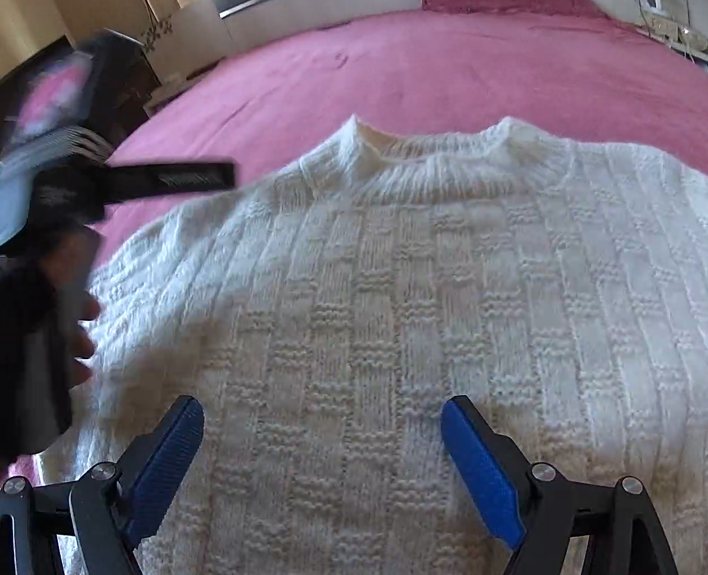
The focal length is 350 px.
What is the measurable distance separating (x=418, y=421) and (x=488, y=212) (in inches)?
4.29

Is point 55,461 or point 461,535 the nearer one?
point 461,535

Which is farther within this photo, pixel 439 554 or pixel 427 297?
pixel 427 297

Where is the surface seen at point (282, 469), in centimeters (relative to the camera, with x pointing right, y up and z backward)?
(-2.5, -6.5, -11.3)

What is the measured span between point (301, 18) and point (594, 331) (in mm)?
1725

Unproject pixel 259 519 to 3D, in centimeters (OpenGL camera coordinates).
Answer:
(-3.2, -8.2, -10.1)

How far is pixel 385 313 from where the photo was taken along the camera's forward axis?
14.6 cm

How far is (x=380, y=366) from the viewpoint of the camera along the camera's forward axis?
0.132 metres

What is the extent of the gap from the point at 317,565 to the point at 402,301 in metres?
0.107

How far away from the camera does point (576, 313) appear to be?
0.122m

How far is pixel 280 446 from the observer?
0.119 metres

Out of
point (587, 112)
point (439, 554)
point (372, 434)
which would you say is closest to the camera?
point (439, 554)

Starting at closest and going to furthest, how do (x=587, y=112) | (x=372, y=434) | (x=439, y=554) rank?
(x=439, y=554) → (x=372, y=434) → (x=587, y=112)

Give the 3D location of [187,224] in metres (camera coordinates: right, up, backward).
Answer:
(-0.112, 0.045, -0.219)

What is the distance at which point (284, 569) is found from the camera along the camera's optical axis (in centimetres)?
8.9

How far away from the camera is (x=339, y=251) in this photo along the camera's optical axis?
0.562ft

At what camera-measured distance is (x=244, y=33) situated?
1.326 meters

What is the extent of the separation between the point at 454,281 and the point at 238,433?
10.8 cm

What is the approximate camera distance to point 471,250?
0.508 feet

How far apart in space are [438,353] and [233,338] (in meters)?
0.090

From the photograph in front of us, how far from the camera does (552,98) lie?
0.911 feet

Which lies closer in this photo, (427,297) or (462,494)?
(462,494)

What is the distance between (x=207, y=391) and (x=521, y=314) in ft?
0.443
